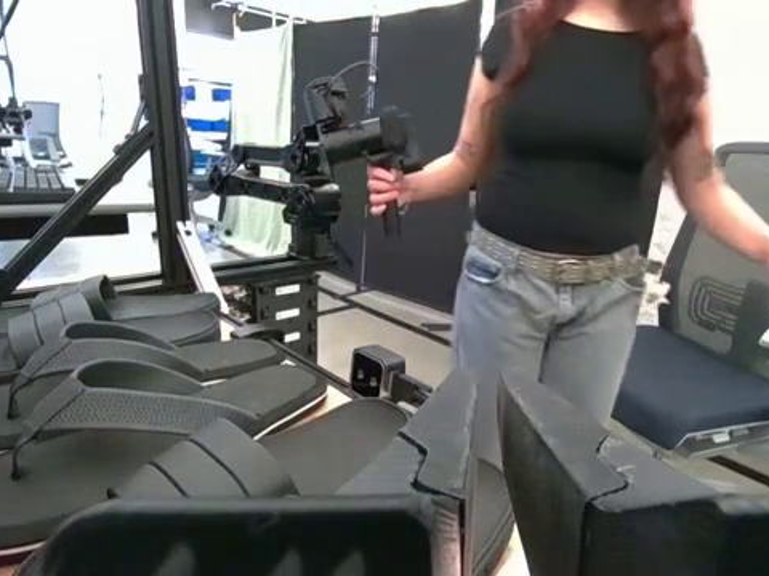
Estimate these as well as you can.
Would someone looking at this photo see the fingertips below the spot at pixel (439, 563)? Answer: Nope
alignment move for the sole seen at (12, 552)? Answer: Left: 9.7 inches and down: 7.0 inches
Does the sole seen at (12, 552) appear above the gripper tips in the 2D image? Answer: Nope
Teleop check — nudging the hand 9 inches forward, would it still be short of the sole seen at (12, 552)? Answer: Nope
